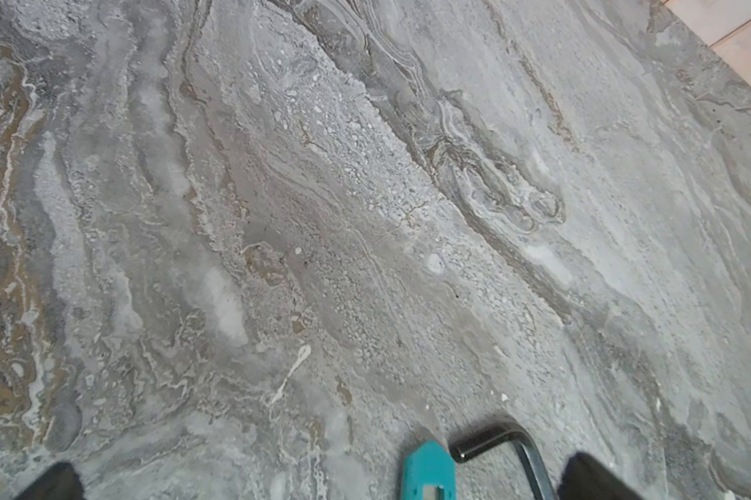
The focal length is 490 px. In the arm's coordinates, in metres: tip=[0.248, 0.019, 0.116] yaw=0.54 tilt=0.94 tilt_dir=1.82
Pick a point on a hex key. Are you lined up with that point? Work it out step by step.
Hex key: at (504, 430)
Where the gripper would land, going straight down: (211, 466)
Error right in the image ≈ 0.142 m
Error up in the image ≈ 0.012 m
Image right, in the arm's axes = (cos(yaw), sin(yaw)) = (cos(0.54), sin(0.54)) = (0.858, 0.514)
Image up, in the arm's axes = (-sin(yaw), cos(yaw)) = (-0.514, 0.858)
Move = error right × image right + error up × image up = 0.142 × (0.858, 0.514) + 0.012 × (-0.514, 0.858) = (0.116, 0.083) m
Goal = tip + move = (0.248, 0.019) + (0.116, 0.083) = (0.364, 0.102) m
Distance to move = √(0.116² + 0.083²) = 0.143 m
Lined up (within 0.02 m)? 0.143 ≥ 0.02, so no
